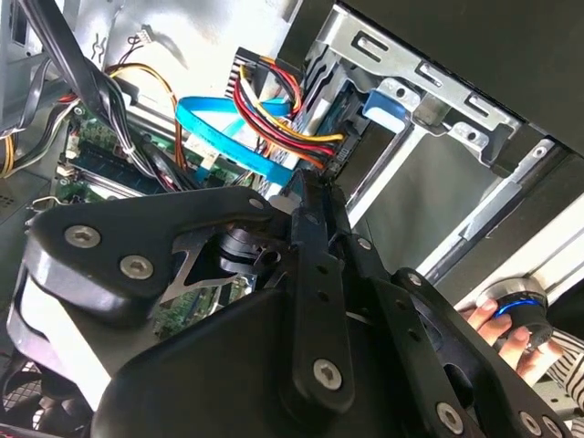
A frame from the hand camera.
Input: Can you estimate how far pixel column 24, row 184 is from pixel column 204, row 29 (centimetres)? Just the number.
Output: 20.8
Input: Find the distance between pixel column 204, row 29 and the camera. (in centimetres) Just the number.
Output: 26.7
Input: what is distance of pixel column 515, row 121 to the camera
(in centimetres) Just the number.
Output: 13.1
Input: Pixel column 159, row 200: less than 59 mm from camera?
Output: No.
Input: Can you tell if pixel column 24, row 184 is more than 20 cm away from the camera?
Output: Yes.
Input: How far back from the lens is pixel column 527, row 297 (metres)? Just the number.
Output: 0.387
